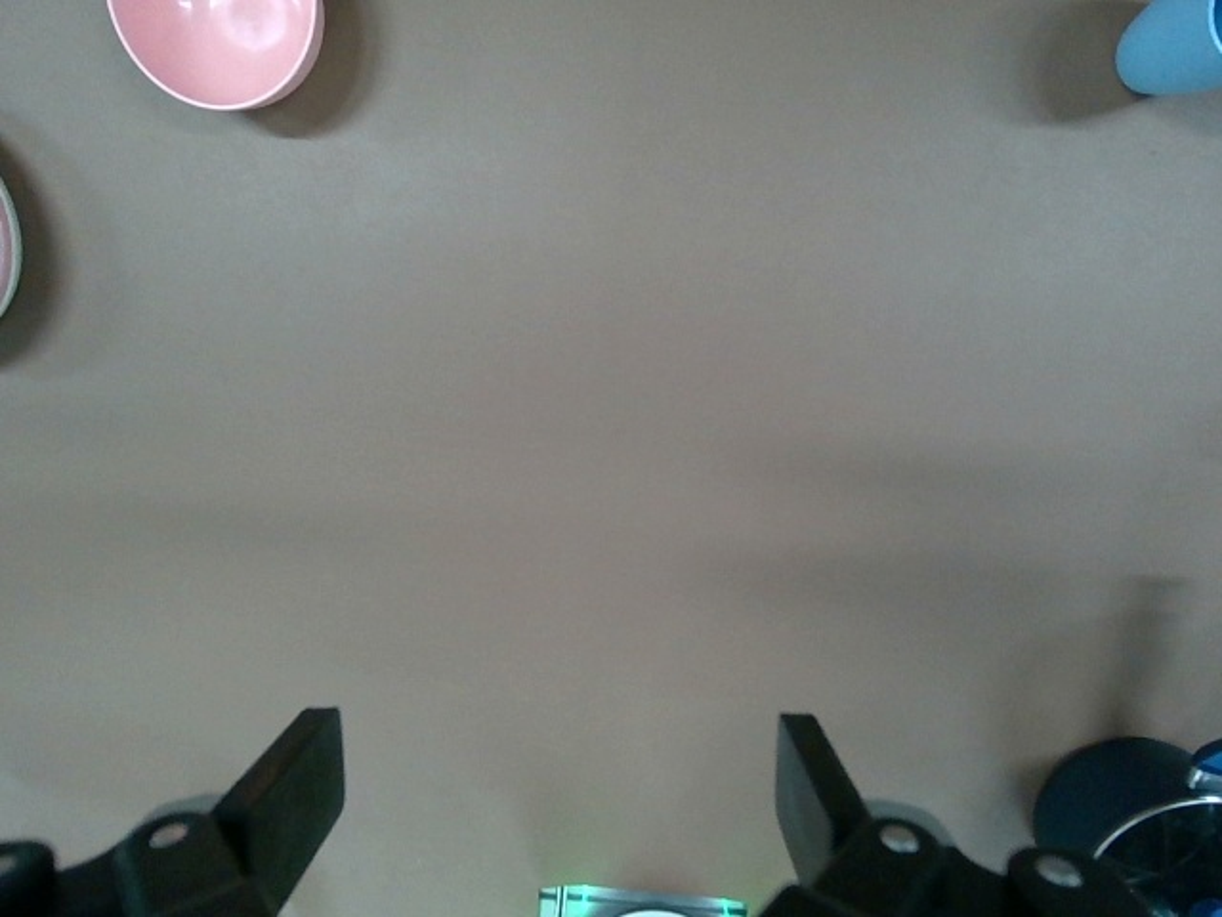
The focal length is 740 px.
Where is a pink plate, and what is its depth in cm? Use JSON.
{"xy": [226, 56], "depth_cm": 51.5}
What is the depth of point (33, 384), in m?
0.588
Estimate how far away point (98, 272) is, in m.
0.565
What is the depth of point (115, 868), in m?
0.101
